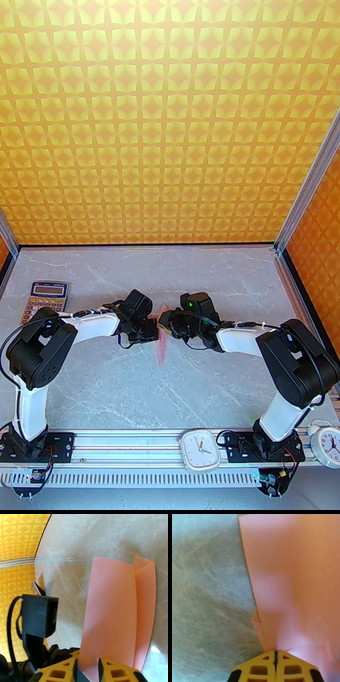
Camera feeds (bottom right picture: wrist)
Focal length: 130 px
The alignment correction needed for the folded pink paper @ x=302, y=575 in the end effector's frame is 2.6 centimetres right and 5.5 centimetres up.
To line the gripper up with the thin pale-pink paper sheet @ x=302, y=566, it needs to move 2.5 centimetres right.
Along the tool axis, the folded pink paper @ x=302, y=575 sits beyond the tool tip by 1.4 centimetres.
In the wrist view, the vertical jog that puts the tool tip in line with the thin pale-pink paper sheet @ x=302, y=566 is 6.1 centimetres up.
